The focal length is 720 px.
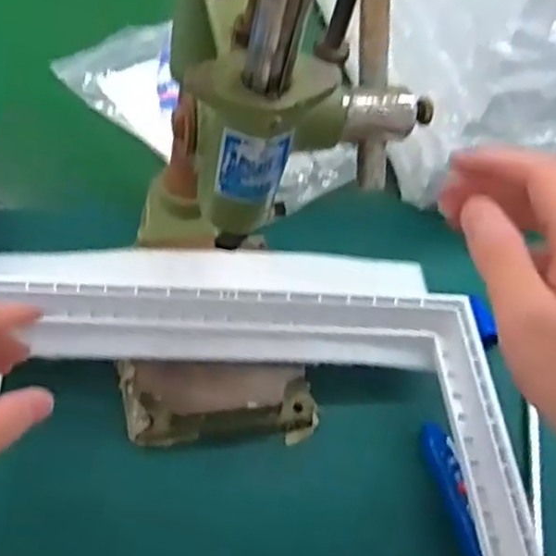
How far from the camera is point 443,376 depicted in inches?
19.42

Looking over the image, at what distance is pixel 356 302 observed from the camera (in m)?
0.489

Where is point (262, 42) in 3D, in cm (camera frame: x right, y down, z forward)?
(-0.8, -10.0, 30.8)

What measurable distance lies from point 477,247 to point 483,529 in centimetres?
19.7

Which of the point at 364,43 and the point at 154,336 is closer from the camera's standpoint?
the point at 364,43

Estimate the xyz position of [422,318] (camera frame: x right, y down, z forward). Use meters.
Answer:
(0.094, 0.027, 0.500)

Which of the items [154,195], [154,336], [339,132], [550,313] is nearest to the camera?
[550,313]

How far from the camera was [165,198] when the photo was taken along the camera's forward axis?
0.533m

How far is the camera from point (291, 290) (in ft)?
1.581

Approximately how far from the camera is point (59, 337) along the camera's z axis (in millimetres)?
447

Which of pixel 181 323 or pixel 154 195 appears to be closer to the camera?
pixel 181 323

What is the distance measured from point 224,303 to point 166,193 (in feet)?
0.379

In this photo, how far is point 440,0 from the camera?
0.546m

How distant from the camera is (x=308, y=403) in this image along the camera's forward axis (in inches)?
19.64

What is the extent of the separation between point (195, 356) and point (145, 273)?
0.209 feet

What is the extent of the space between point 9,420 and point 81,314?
15.5cm

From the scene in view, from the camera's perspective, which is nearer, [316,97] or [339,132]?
[316,97]

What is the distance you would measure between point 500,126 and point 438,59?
0.261 feet

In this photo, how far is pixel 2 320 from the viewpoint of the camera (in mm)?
330

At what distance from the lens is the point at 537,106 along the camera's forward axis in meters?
0.511

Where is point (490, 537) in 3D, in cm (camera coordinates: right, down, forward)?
(12.0, 14.9, 43.7)

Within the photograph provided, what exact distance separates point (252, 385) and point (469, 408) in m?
0.137

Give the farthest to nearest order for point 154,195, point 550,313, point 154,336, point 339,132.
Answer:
1. point 154,195
2. point 154,336
3. point 339,132
4. point 550,313
